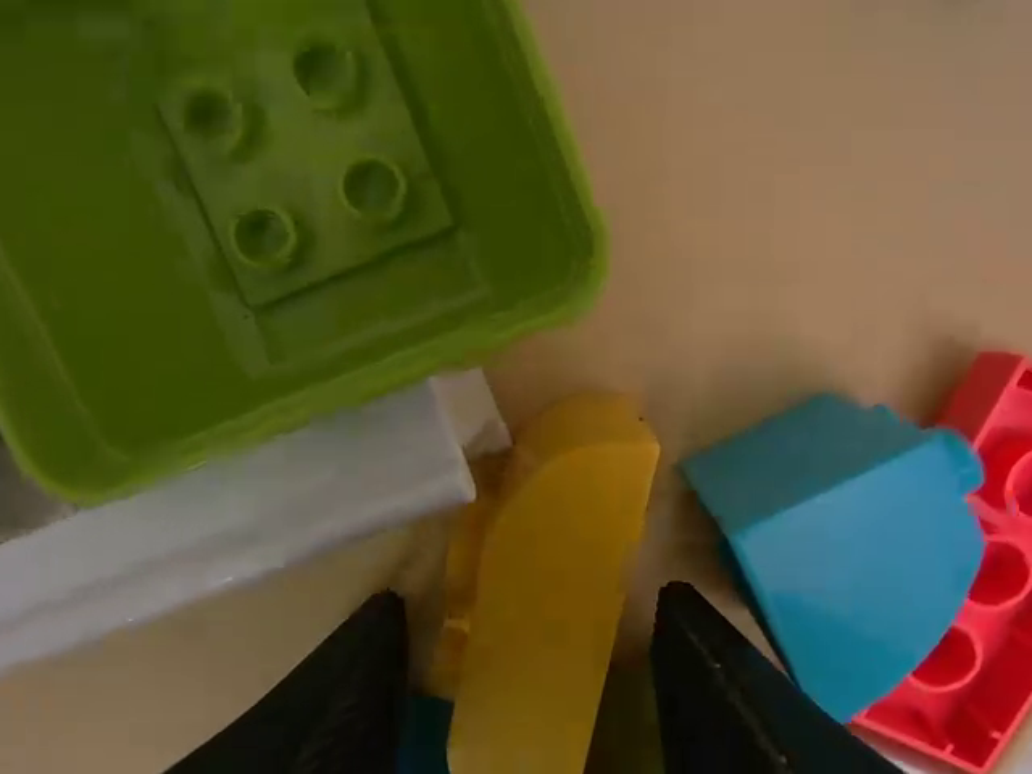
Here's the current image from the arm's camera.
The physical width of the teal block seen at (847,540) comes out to 1.3 inches.
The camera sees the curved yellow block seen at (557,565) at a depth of 3.2 inches.
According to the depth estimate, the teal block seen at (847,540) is 3.1 inches from the camera.
